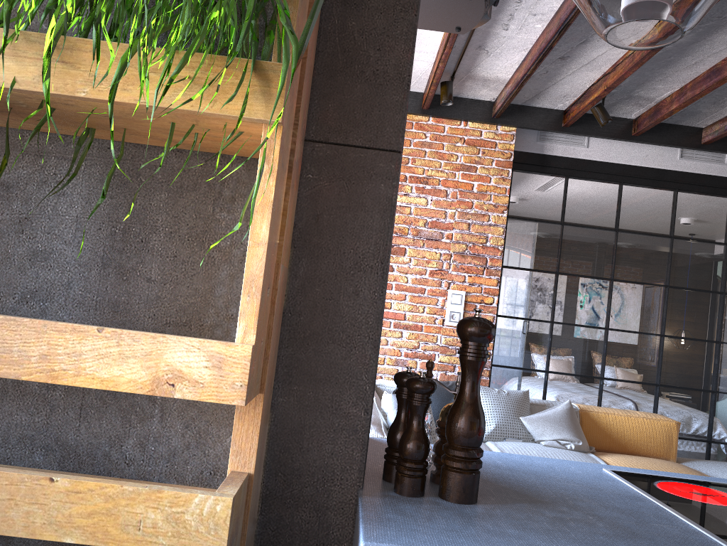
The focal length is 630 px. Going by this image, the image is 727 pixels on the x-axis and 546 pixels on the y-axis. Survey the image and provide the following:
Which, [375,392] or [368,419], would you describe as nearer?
[368,419]

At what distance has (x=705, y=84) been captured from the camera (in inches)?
144

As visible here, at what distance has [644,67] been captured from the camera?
373 centimetres

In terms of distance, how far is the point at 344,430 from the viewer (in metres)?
0.92

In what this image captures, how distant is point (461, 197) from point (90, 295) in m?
3.88

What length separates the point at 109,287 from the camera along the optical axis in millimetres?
924

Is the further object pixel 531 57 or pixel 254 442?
pixel 531 57

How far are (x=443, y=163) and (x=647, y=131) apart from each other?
1510 mm

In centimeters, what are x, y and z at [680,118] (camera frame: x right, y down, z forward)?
(225, -113, 448)

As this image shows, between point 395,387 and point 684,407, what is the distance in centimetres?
229

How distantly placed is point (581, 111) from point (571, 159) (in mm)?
612

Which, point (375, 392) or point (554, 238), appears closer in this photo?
point (375, 392)

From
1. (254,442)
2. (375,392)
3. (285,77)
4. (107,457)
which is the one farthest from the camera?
(375,392)

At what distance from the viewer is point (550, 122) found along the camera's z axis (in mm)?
4586

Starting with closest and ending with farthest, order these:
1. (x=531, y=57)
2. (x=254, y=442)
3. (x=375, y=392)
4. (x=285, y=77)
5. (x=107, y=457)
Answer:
(x=285, y=77) → (x=254, y=442) → (x=107, y=457) → (x=531, y=57) → (x=375, y=392)

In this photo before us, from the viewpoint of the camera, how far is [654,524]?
92cm

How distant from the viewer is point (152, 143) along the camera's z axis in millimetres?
921

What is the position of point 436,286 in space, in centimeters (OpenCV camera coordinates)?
(53, 7, 455)

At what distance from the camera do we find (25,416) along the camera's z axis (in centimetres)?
91

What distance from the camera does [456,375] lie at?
4526 millimetres

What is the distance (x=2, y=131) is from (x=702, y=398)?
5.05 metres

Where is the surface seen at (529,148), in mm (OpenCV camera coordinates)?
(1268, -975, 4795)

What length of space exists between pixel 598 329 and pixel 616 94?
1.71 m
